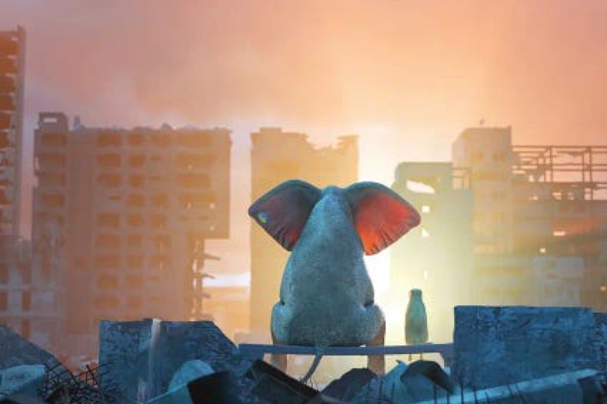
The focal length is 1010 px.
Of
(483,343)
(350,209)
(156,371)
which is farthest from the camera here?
(350,209)

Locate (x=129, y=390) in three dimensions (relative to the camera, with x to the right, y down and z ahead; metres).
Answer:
(-1.25, 1.36, 7.44)

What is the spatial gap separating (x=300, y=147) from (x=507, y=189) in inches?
533

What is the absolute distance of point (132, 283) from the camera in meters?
58.2

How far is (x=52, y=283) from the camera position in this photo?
52.0 meters

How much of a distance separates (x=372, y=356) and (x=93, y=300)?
48.3 metres

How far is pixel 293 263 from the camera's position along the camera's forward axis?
418 inches

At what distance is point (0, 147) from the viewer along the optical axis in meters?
53.0

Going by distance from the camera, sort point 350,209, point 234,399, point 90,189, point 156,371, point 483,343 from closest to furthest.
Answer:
point 234,399 → point 483,343 → point 156,371 → point 350,209 → point 90,189

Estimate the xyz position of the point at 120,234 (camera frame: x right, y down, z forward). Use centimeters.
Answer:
(-1035, 184, 5814)

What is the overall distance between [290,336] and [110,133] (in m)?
49.7

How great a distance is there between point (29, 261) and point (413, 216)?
43.3 meters

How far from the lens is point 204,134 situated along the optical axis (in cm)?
5814

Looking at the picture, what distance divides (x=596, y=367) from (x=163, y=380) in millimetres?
3057

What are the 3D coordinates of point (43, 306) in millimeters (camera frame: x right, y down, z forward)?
(-12980, 5195, 51679)

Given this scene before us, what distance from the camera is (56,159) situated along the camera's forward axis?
57099 millimetres

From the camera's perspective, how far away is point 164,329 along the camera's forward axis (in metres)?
7.62

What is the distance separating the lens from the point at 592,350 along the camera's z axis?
5971mm

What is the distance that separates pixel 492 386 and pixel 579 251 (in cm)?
5002

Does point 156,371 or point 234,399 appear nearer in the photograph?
point 234,399

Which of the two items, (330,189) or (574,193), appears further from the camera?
(574,193)

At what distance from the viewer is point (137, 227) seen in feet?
191
